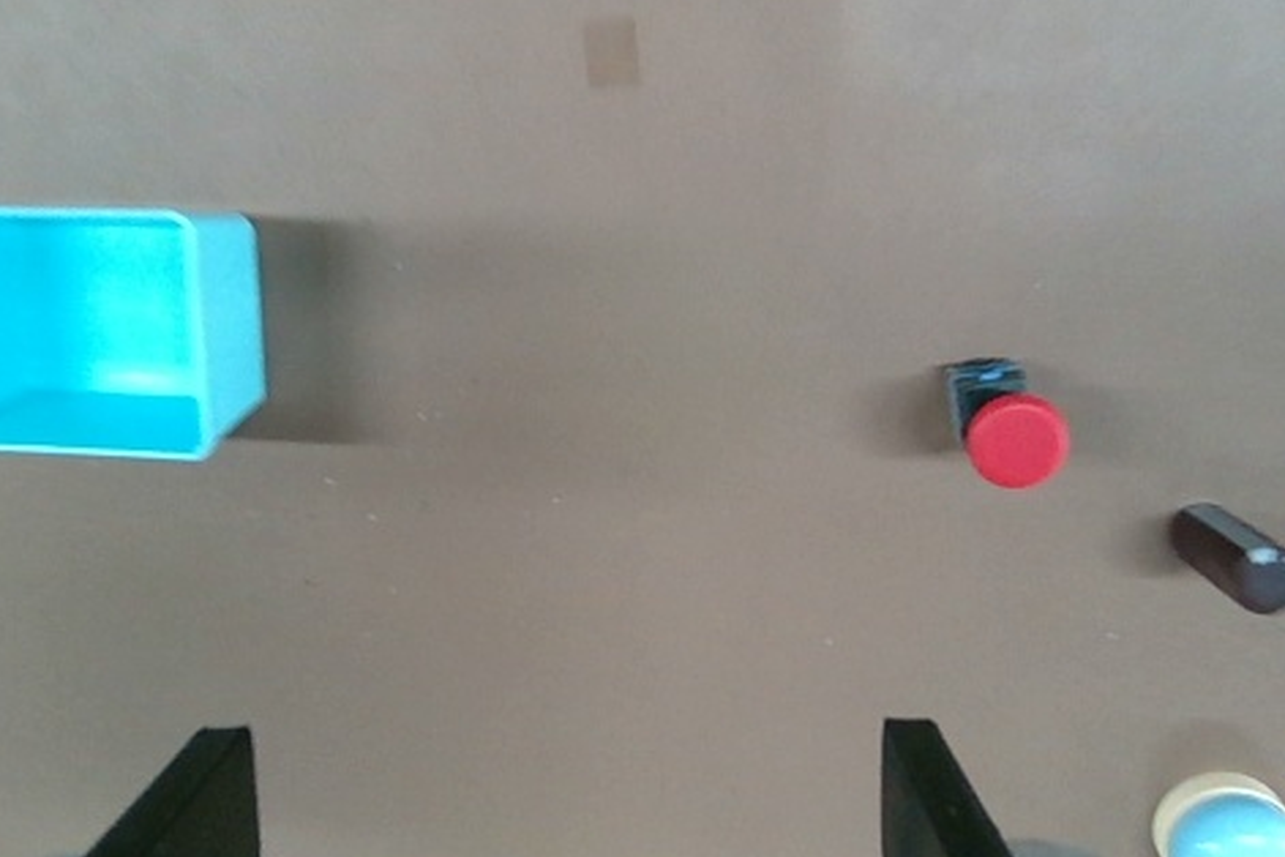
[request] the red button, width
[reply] 0.039 meters.
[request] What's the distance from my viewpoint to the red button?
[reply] 0.415 meters.
